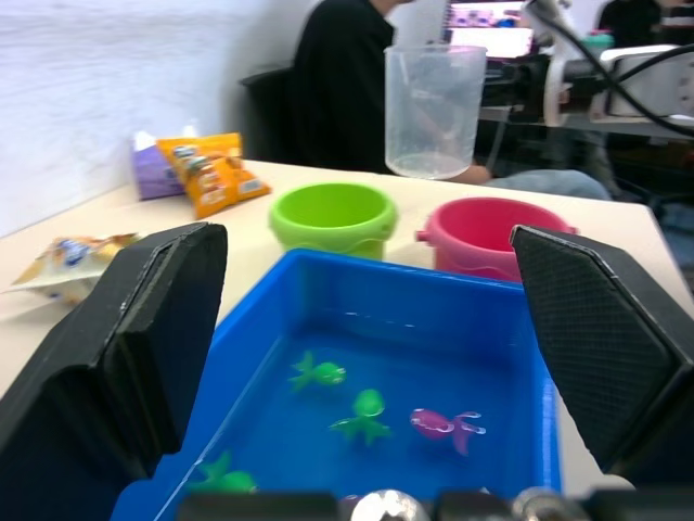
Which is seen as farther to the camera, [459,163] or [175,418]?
[459,163]

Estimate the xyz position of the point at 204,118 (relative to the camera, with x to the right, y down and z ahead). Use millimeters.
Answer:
(-282, -283, 850)

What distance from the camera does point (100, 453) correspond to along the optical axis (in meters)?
0.060

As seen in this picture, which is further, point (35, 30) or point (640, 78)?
point (35, 30)

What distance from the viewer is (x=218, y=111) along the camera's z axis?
2.878 feet

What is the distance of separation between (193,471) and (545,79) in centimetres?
40.7

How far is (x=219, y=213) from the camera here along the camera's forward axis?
603 mm

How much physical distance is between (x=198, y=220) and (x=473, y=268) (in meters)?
0.404

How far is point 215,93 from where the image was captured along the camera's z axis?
0.861m

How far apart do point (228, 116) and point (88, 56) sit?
311 mm

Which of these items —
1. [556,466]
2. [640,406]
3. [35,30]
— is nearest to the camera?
[640,406]

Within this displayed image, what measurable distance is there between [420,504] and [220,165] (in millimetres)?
601

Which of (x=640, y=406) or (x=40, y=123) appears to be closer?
(x=640, y=406)

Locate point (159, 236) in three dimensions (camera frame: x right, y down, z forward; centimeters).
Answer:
(-3.5, -0.5, 8.1)

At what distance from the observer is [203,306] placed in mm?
79

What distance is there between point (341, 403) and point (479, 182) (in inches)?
33.35

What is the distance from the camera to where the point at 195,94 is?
821 mm

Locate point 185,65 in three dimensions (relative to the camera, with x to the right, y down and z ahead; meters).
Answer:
(-0.297, -0.364, 0.790)

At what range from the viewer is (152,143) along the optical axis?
74.4cm

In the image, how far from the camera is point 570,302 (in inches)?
2.99

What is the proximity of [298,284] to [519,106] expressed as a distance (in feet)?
0.883

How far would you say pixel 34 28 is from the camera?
1.820 ft

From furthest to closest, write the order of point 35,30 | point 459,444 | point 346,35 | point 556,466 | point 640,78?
point 346,35, point 35,30, point 640,78, point 459,444, point 556,466
